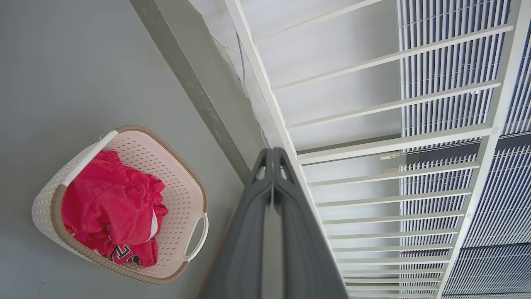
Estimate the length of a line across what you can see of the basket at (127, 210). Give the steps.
Actual size: about 22.5 cm
Edge pixels: (88, 259), (175, 152)
Apparent size = sqrt((175 - 88)^2 + (259 - 152)^2) = 138 px
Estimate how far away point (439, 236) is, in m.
1.130
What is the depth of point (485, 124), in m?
0.750
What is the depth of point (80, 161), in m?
0.265
